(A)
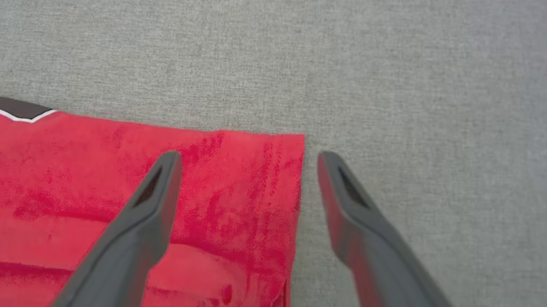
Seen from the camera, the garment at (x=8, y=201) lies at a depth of 0.176 m.
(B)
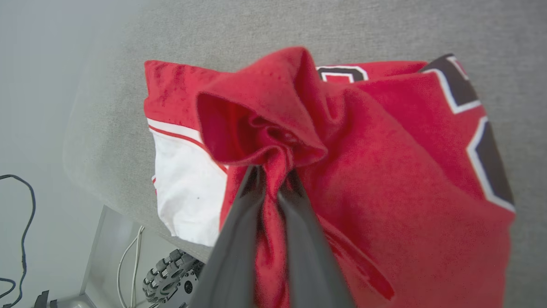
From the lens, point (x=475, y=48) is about 0.131 m away.
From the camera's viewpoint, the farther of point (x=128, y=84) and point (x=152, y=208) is point (x=128, y=84).
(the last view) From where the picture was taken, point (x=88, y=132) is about 0.399 m away.
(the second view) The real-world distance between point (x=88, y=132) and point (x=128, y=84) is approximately 0.142 m.
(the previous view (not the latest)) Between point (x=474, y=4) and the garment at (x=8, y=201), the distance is 0.302 m.
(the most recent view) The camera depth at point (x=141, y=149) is 0.296 m.
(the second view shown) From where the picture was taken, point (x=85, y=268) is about 0.839 m away.
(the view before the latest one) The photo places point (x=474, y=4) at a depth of 0.223 m.
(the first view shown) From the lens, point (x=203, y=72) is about 0.203 m away.
